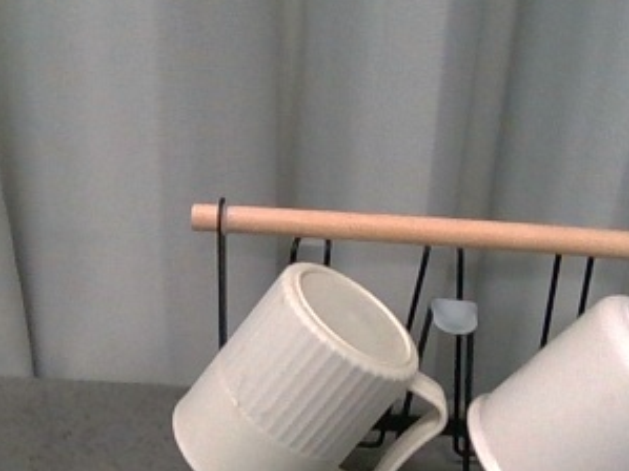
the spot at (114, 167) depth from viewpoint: 508 millimetres
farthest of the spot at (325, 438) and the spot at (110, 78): the spot at (110, 78)
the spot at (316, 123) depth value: 519 millimetres
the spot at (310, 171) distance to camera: 532 millimetres
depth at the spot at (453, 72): 486 millimetres
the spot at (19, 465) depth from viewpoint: 486 millimetres
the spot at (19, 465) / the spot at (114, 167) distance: 190 millimetres
